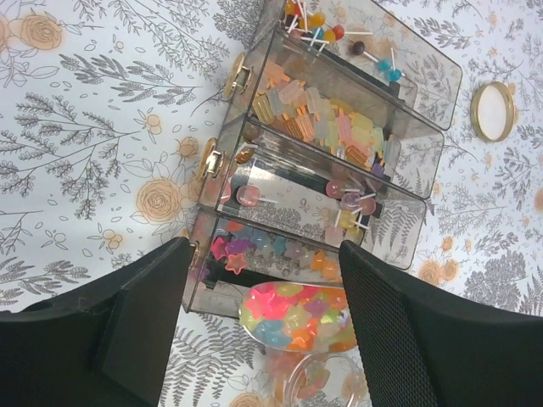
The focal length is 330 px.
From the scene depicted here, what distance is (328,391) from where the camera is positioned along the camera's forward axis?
1.284 ft

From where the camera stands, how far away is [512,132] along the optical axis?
0.508 meters

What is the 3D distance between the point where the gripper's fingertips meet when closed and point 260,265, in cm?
19.9

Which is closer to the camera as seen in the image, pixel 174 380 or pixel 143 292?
pixel 143 292

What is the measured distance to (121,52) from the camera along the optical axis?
282mm

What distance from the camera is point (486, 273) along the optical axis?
0.501 meters

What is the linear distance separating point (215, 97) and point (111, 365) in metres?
0.279

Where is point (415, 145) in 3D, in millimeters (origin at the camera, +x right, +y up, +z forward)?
(194, 79, 426)

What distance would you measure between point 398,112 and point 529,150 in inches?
12.42

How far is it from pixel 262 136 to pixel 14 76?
0.201 meters

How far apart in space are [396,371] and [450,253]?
44.5 centimetres

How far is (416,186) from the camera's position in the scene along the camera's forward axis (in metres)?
0.431

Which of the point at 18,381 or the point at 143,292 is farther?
the point at 143,292

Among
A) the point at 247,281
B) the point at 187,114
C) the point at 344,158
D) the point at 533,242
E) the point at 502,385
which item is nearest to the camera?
the point at 502,385

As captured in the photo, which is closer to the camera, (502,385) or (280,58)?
(502,385)

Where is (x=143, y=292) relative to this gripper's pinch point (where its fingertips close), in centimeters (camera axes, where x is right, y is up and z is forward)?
(-3.4, -0.7, -5.2)

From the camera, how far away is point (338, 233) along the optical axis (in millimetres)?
375

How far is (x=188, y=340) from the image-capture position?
1.046 feet

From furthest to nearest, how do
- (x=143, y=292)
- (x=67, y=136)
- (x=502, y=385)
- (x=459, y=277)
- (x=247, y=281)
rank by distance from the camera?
(x=459, y=277) > (x=247, y=281) > (x=67, y=136) > (x=143, y=292) > (x=502, y=385)

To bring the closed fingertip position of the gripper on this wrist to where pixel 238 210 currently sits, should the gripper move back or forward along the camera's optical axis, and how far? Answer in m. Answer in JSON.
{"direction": "forward", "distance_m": 0.183}

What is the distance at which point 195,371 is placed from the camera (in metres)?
0.323

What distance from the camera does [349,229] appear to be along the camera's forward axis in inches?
15.04

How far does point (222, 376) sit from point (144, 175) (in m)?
0.214

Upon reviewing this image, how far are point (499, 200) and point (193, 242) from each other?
0.472 meters

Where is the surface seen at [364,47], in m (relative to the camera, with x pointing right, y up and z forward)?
(0.111, 0.177, 0.368)

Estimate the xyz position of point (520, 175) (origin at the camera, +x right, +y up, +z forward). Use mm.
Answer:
(406, 50, 522)

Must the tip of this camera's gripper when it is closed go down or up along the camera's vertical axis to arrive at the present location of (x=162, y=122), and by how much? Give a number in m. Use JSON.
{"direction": "up", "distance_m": 0.094}
